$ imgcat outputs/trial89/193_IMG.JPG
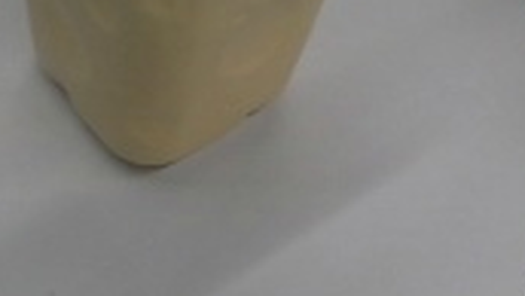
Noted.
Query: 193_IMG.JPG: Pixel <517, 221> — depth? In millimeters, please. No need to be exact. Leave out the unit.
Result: 272
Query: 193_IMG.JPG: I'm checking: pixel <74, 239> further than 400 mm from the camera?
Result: No.
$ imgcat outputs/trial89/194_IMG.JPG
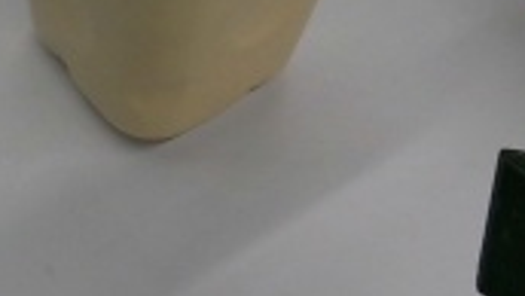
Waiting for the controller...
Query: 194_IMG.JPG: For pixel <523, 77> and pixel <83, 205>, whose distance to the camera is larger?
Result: pixel <523, 77>
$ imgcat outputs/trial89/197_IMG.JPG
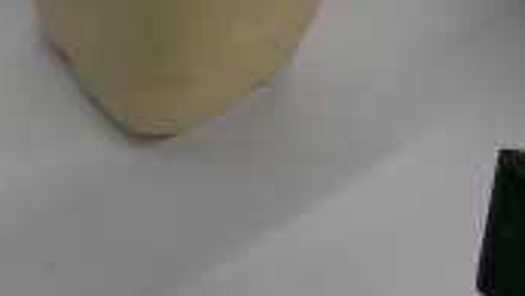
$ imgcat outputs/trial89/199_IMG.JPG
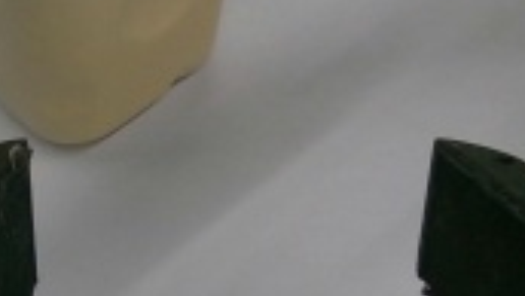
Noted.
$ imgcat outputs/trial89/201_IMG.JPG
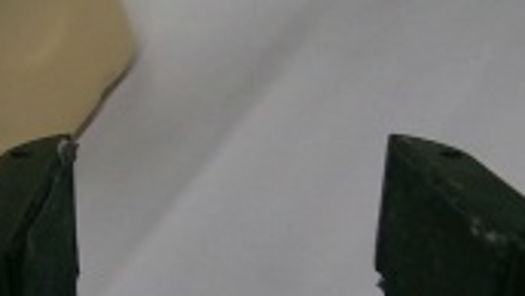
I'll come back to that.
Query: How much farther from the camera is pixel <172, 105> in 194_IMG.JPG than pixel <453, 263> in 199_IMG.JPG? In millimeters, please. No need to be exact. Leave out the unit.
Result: 123
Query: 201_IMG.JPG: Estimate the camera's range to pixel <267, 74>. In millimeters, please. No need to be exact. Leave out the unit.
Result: 254
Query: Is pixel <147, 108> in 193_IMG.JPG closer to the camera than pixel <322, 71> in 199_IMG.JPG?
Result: Yes.
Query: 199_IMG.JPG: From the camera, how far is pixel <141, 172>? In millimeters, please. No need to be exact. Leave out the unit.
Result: 236
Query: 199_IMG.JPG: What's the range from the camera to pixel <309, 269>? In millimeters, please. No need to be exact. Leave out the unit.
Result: 226
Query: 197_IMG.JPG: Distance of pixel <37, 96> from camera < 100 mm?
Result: No.
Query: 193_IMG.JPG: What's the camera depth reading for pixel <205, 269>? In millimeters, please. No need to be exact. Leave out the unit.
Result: 232
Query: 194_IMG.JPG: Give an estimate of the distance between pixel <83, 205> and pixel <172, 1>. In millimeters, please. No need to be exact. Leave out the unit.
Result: 85
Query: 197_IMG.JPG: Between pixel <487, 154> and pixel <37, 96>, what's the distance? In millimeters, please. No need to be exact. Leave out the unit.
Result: 179
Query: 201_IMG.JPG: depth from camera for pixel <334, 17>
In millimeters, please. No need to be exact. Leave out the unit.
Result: 263
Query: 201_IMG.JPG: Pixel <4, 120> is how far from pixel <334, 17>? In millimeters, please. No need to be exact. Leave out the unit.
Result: 130
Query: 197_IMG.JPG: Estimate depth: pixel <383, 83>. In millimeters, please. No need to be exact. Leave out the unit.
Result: 286
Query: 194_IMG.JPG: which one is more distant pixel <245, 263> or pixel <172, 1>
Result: pixel <245, 263>
